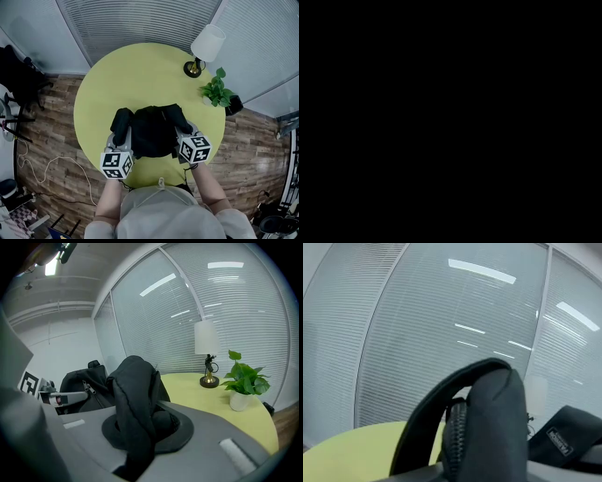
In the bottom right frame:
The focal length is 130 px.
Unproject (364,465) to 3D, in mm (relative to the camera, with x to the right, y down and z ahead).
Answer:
(-266, 272, 281)

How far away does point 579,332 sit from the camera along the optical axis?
0.775m

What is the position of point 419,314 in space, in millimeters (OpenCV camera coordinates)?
(-214, -308, 855)

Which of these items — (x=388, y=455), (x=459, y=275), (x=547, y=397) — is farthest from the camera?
(x=459, y=275)

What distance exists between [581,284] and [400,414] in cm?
184.1

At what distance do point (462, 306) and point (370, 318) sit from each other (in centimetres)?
61.9

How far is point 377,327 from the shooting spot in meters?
0.866

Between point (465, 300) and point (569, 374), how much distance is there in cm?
91.7

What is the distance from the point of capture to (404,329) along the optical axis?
2.789 feet

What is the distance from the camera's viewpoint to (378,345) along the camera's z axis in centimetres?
85.1

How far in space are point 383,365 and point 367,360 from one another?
5.00 inches

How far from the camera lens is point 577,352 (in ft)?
2.490

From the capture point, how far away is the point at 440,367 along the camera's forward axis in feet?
2.653

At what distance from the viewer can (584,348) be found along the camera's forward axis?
0.759 meters

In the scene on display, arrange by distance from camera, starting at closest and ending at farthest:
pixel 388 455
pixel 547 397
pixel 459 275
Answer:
pixel 388 455 < pixel 547 397 < pixel 459 275

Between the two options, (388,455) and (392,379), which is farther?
(392,379)

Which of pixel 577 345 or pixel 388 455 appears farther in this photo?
pixel 577 345

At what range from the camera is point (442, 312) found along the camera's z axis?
0.846 metres

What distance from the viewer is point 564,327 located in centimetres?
78.7

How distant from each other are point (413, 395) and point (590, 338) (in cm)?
146.3

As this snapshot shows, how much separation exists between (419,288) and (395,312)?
0.223 metres

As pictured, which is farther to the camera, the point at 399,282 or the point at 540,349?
the point at 399,282

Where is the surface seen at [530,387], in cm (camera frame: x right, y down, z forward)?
(34.4, 10.4, 51.3)
